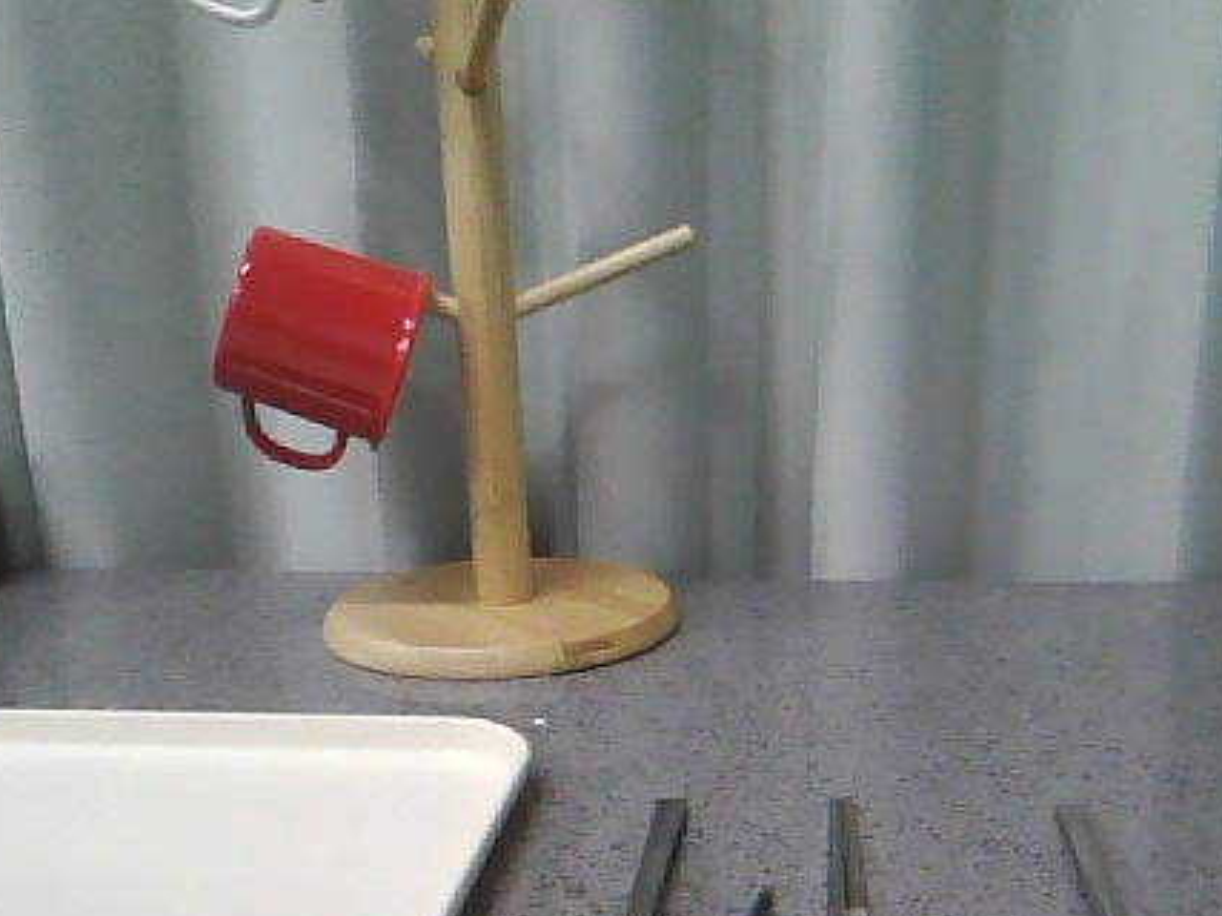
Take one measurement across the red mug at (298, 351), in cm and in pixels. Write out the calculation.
True span: about 6.8 cm
Edge pixels: (220, 327), (401, 383)
Span in the image = sqrt((401 - 220)^2 + (383 - 327)^2) = 189 px
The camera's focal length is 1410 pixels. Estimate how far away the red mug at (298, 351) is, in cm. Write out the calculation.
Distance from the camera = focal length * true span / span in the image = 1410 * 6.8 / 189 = 50.7 cm
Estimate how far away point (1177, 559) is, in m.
0.670
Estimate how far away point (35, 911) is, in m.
0.371
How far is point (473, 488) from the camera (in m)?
0.593
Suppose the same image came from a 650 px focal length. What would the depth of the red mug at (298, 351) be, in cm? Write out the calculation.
Distance from the camera = focal length * true span / span in the image = 650 * 6.8 / 189 = 23.4 cm
